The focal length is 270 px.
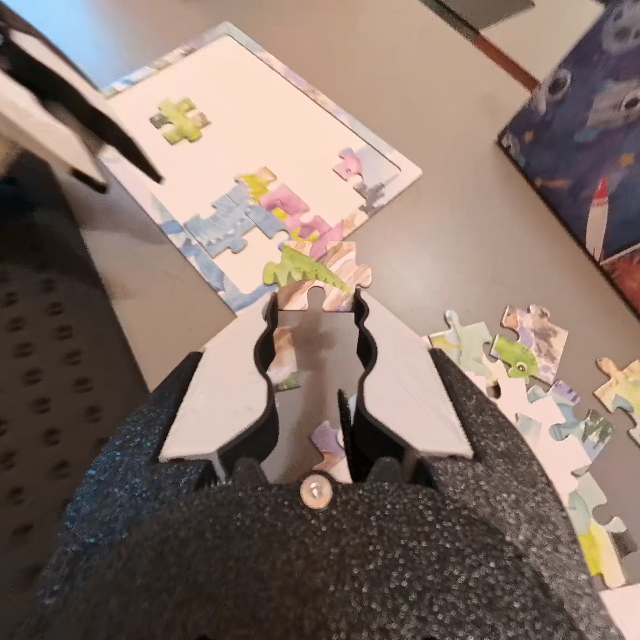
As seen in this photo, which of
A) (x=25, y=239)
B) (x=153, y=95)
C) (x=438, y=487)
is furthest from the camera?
(x=153, y=95)

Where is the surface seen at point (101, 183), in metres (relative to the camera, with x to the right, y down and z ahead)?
(-0.120, -0.075, 0.147)

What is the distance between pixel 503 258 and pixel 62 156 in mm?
301

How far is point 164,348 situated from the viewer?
20.4 centimetres

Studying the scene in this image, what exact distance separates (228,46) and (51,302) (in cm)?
33.0

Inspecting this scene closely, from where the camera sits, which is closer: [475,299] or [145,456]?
[145,456]

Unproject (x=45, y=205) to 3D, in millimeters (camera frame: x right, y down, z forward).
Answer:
(-229, -95, 224)

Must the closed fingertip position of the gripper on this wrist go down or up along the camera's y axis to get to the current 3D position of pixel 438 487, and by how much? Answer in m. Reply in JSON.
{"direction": "down", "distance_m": 0.050}

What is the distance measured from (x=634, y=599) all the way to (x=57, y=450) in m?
0.352

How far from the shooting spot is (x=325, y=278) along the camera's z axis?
15.6cm

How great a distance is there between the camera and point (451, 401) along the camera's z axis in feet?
0.243

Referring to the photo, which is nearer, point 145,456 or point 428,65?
point 145,456

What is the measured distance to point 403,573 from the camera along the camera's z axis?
0.042 metres

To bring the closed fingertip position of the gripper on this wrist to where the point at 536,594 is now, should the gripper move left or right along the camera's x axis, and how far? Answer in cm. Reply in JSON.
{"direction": "right", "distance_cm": 3.3}

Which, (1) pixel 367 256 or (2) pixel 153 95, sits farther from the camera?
(2) pixel 153 95

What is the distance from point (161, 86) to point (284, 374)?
1.098ft

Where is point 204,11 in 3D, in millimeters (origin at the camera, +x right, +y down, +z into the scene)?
(-139, -371, 323)

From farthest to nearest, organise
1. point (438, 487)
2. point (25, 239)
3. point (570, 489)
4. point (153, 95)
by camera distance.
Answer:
point (153, 95) > point (25, 239) > point (570, 489) > point (438, 487)

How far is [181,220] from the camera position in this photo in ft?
0.779

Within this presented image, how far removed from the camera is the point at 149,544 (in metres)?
0.045

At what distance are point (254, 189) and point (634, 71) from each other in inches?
11.14

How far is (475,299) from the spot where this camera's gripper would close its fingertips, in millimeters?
140

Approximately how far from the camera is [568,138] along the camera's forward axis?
216 mm

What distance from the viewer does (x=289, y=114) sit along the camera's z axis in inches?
10.80

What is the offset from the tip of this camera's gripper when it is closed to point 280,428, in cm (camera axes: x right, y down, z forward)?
(-2.6, 9.1, 3.5)

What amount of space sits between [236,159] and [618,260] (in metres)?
0.334

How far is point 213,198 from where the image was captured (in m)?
0.244
